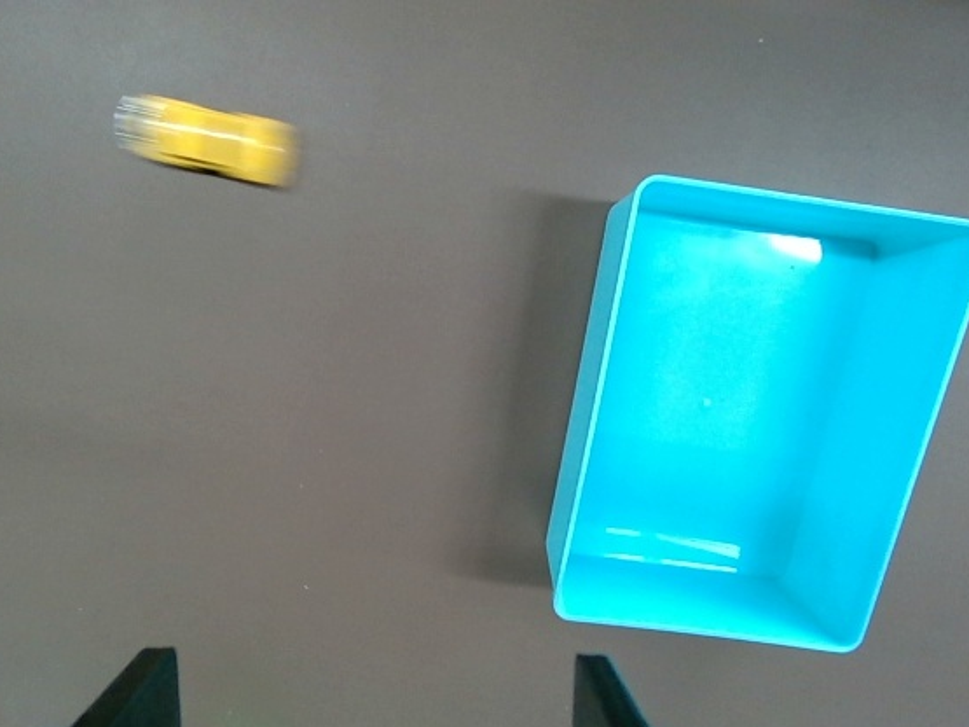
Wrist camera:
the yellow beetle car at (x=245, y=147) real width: 0.046 m.
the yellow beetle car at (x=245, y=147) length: 0.141 m.
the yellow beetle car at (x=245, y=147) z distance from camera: 0.522 m.
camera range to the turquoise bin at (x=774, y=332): 0.548 m.
